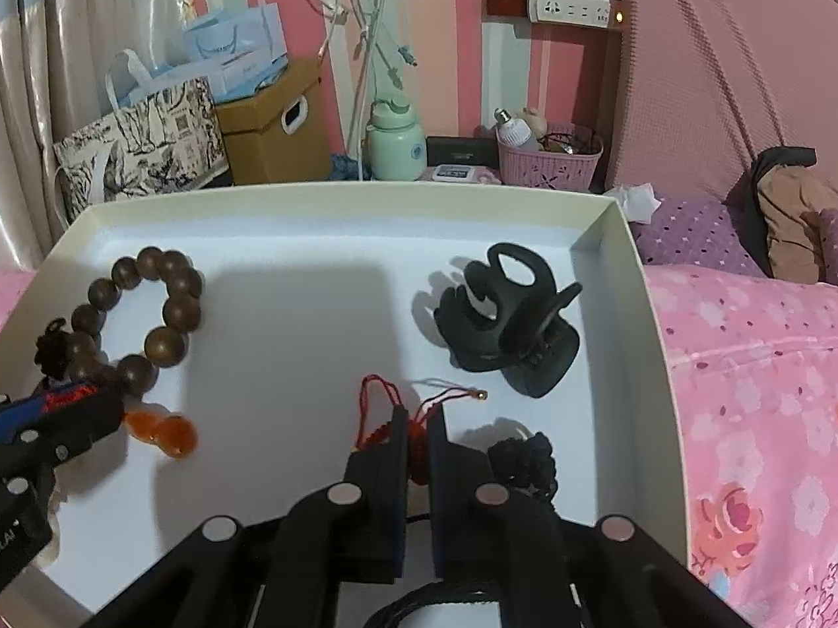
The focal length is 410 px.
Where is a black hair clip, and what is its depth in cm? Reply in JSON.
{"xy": [525, 342], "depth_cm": 12.9}
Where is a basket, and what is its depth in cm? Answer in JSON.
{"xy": [536, 169], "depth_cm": 68.4}
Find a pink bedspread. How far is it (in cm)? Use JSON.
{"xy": [756, 363], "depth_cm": 13.9}
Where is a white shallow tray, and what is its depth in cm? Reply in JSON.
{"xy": [323, 279], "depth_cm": 19.2}
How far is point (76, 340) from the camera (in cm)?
15.8
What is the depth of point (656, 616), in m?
0.04
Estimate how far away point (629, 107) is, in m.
0.54
